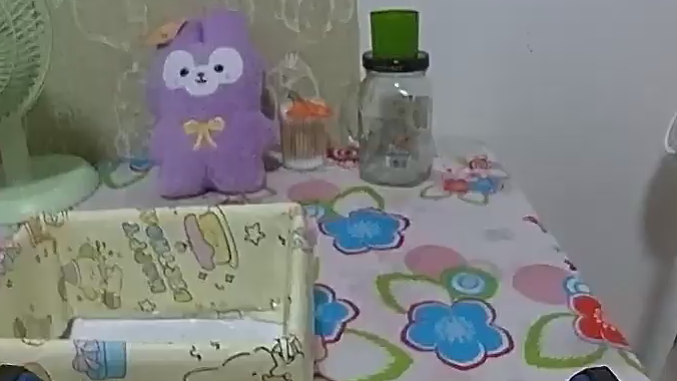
Suppose the planner mirrors the frame horizontally. Which side, left or right, holds the purple plush toy?
Answer: right
Is the pixel column number of the purple plush toy lower than that of the image's centre column?
Answer: yes
